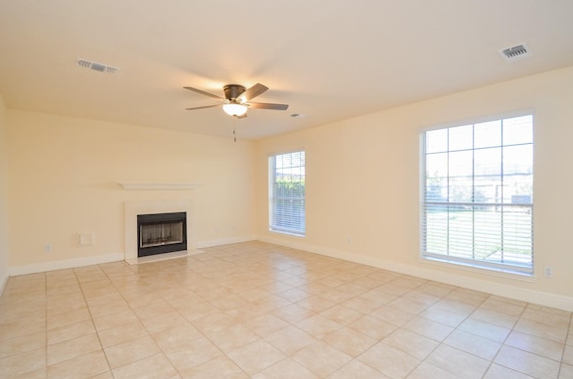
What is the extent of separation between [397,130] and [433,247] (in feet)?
6.06

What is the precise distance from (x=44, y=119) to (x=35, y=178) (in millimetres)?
972

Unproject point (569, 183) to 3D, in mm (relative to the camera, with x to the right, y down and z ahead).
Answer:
(3056, -71, 3102)

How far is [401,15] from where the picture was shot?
2.10m

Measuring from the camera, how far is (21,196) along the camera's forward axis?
15.3 ft

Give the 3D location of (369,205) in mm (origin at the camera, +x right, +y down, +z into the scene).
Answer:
(1437, 278, 4996)

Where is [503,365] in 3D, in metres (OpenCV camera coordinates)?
(1.65, 1.34, 2.22)

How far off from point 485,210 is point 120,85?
189 inches

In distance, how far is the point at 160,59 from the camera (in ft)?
9.13

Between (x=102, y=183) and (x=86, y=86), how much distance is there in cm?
234

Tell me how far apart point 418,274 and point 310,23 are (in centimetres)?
376

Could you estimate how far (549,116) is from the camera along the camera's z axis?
3194 mm

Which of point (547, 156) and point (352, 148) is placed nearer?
point (547, 156)

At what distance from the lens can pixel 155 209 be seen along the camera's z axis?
19.5ft

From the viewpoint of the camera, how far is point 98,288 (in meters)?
4.01

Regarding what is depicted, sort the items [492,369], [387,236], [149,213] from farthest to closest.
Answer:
[149,213]
[387,236]
[492,369]

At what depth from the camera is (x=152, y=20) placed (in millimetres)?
2154

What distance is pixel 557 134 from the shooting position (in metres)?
3.16

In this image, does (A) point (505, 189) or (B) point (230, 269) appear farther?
(B) point (230, 269)

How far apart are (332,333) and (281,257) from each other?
9.83ft

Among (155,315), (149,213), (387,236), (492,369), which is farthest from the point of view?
(149,213)

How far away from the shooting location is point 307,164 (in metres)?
6.19

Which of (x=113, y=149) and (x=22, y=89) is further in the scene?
(x=113, y=149)
